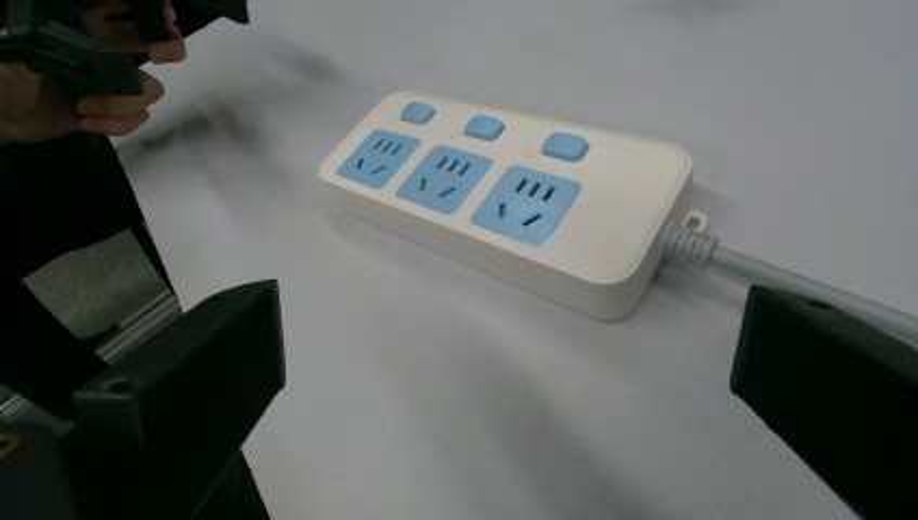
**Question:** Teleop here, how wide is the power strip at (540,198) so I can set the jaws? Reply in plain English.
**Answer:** Around 74 mm across.

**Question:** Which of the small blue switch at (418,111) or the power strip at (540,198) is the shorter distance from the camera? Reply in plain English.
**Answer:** The power strip, I think.

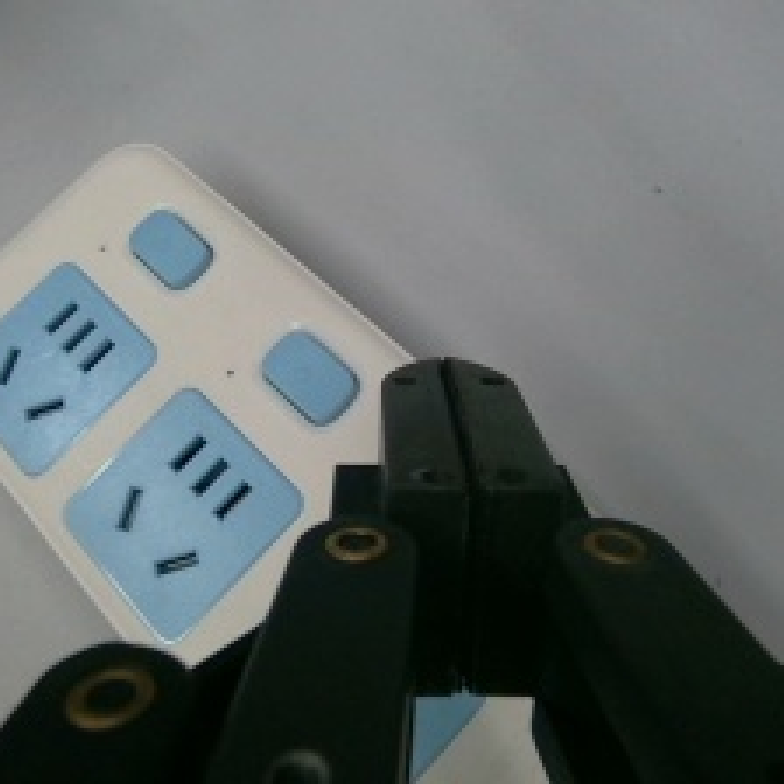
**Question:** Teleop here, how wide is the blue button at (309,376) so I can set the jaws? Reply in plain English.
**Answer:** Around 12 mm across.

